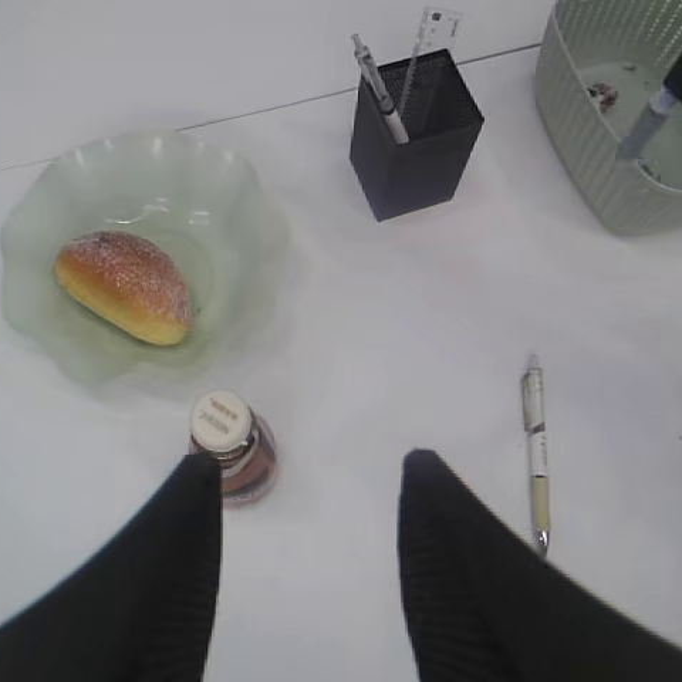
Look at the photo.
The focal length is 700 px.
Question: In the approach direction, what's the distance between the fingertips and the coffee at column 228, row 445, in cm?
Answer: 21.7 cm

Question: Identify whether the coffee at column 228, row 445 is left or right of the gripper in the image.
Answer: left

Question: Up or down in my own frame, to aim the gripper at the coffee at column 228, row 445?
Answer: down

